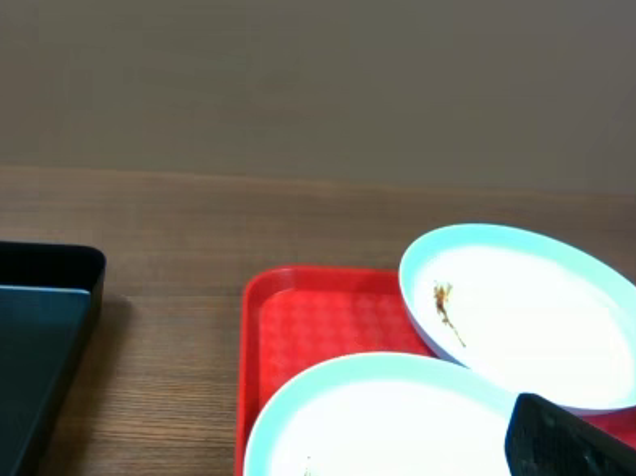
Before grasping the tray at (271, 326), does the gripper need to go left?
No.
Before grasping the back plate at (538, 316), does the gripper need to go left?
No.
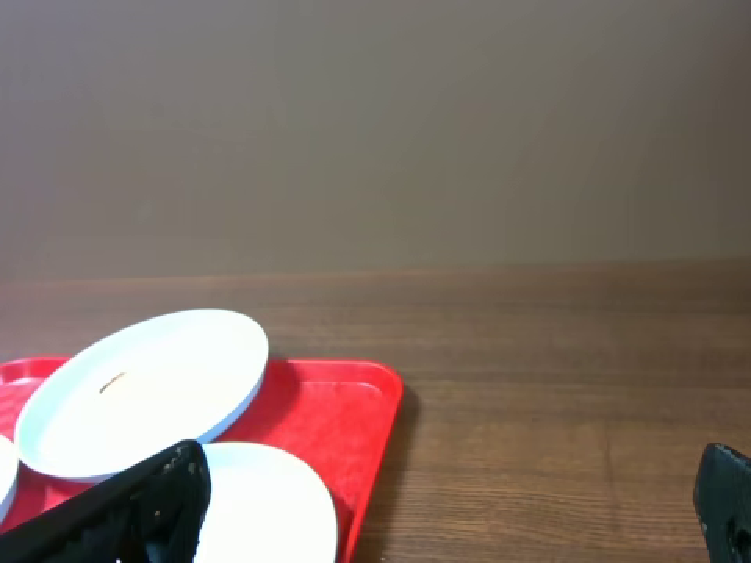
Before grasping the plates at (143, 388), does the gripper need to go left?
Yes.
